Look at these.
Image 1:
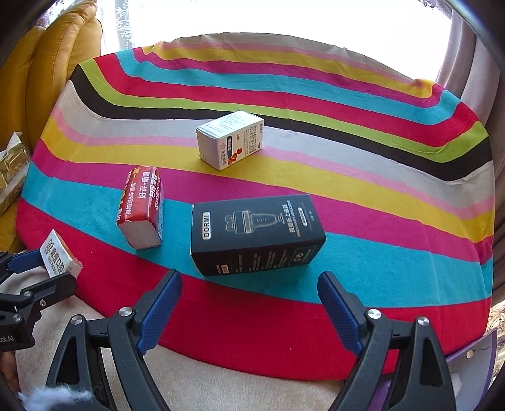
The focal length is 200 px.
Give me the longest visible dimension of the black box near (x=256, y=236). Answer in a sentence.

That's around 8.2 centimetres.

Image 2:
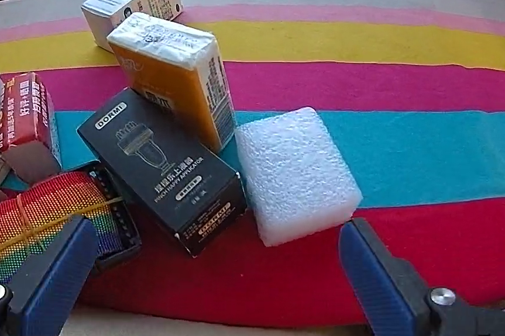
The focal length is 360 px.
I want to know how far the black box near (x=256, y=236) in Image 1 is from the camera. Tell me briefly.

Roughly 11.3 centimetres.

